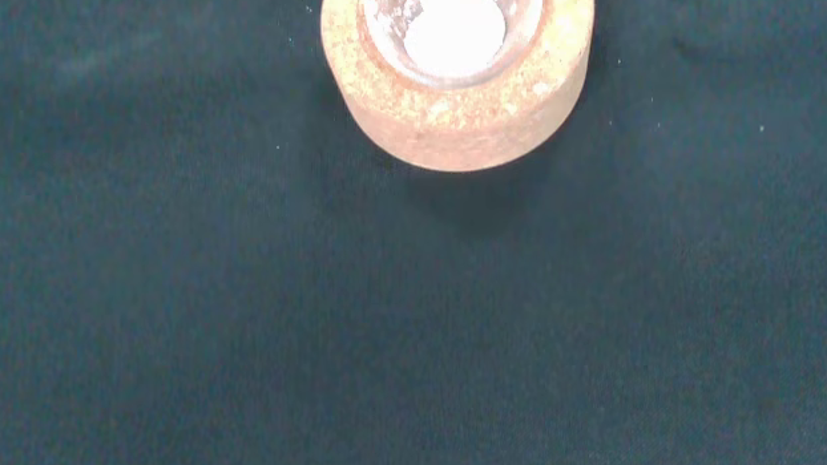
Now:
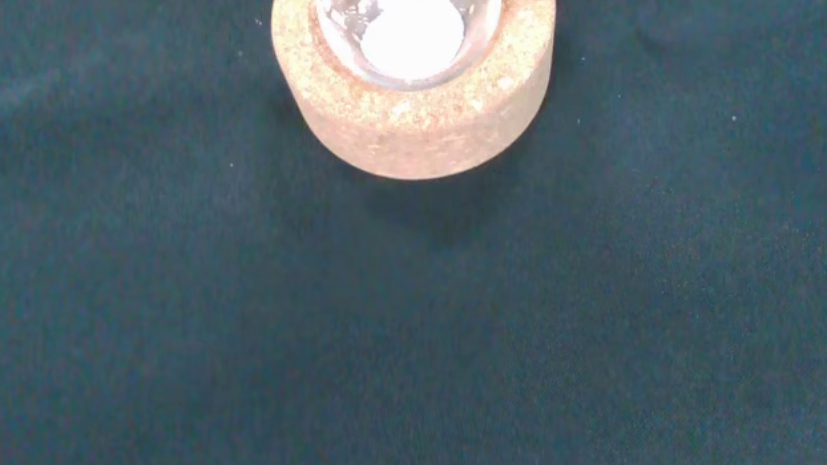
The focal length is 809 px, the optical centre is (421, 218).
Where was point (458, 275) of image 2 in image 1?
[484, 265]
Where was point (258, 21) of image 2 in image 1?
[309, 9]
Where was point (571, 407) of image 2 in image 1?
[582, 396]
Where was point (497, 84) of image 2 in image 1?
[532, 89]
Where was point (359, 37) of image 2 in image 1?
[403, 34]
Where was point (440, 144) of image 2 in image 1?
[475, 142]
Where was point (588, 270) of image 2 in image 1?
[608, 268]
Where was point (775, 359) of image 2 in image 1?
[780, 364]
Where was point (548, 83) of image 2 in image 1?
[582, 86]
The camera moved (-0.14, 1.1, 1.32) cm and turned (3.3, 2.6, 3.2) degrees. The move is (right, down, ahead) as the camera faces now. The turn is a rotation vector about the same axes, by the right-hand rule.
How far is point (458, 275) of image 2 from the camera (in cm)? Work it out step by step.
Match in image 1: (484, 265)
Lens distortion: small
Corrected for the turn = (484, 265) rotated by (-3.3, -2.6, -3.2) degrees = (451, 309)
Parallax in y = 309 - 275 = 34 px
Pixels from centre = 309 - 218 = 91 px
Depth = (focal length * move down - pixels from centre * move ahead) / parallax = (809 * 1.1 - 91 * 1.32) / 34 = (889.9 - 120.12) / 34 = 769.78 / 34 = 22.6 cm
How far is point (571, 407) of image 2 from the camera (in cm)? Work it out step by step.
Match in image 1: (582, 396)
Lens distortion: small
Corrected for the turn = (582, 396) rotated by (-3.3, -2.6, -3.2) degrees = (557, 435)
Parallax in y = 435 - 407 = 28 px
Pixels from centre = 435 - 218 = 217 px
Depth = (focal length * move down - pixels from centre * move ahead) / parallax = (809 * 1.1 - 217 * 1.32) / 28 = (889.9 - 286.44) / 28 = 603.46 / 28 = 21.6 cm
